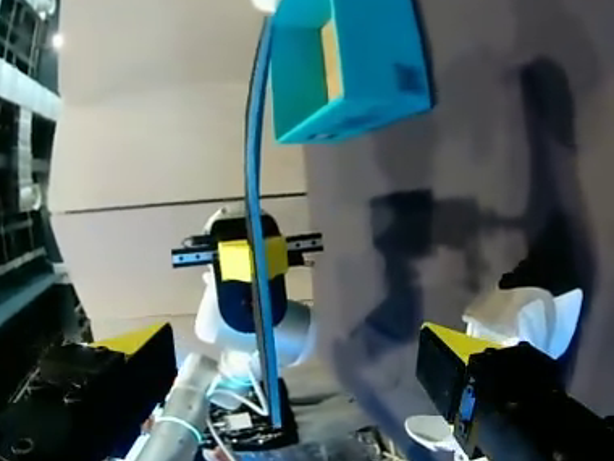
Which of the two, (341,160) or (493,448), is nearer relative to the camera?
(493,448)

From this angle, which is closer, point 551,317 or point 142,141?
point 551,317

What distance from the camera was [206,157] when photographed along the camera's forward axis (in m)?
1.671

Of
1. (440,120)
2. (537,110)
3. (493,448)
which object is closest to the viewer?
(493,448)

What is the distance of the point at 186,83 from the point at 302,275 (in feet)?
4.374

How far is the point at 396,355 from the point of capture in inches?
23.57

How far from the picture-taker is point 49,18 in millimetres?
3878

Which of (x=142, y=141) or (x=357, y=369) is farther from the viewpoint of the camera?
(x=142, y=141)

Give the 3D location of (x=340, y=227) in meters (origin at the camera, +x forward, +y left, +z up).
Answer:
(0.798, -0.078, 0.007)

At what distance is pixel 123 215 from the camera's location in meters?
1.517

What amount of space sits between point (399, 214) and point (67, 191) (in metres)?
1.612

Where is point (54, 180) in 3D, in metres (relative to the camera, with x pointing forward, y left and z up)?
(1.379, 1.294, 0.232)

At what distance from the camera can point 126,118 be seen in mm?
1546

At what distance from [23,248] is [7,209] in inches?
35.36

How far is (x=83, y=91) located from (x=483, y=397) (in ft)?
6.525

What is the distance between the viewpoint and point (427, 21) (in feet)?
1.315

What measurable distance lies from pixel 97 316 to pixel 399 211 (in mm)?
1978

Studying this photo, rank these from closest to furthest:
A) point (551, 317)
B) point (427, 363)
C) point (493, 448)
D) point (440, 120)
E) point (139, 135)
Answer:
point (493, 448) < point (427, 363) < point (551, 317) < point (440, 120) < point (139, 135)

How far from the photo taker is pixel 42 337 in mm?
4673

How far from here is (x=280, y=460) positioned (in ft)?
6.159

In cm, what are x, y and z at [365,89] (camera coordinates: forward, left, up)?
(39.7, -7.5, 17.5)

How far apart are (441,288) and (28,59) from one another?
6.929 m

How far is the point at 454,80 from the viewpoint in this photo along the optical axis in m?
0.381
